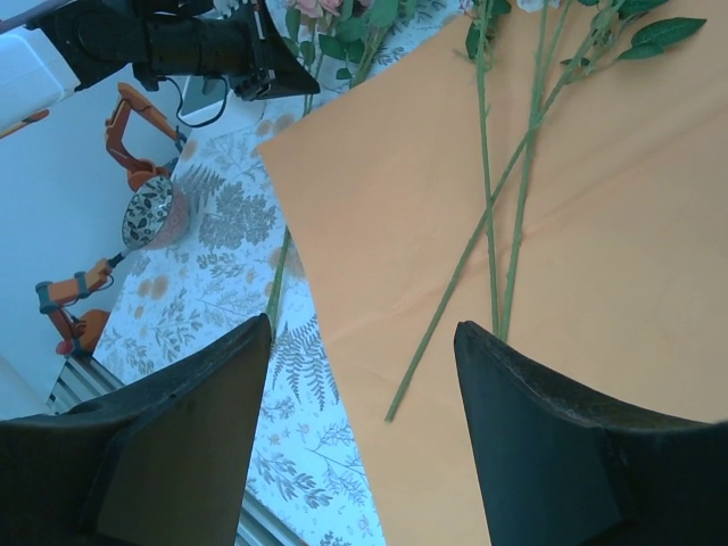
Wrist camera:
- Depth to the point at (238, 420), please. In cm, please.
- Depth: 11.3 centimeters.
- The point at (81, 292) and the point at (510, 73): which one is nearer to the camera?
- The point at (510, 73), it seems.
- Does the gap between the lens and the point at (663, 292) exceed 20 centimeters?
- yes
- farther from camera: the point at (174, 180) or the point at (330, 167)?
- The point at (174, 180) is further away.
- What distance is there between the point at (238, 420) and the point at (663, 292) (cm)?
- Best guess: 33.0 centimeters.
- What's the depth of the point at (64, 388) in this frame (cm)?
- It's roughly 74.3 centimeters from the lens.
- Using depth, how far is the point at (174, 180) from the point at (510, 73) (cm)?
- Approximately 55.3 centimeters.
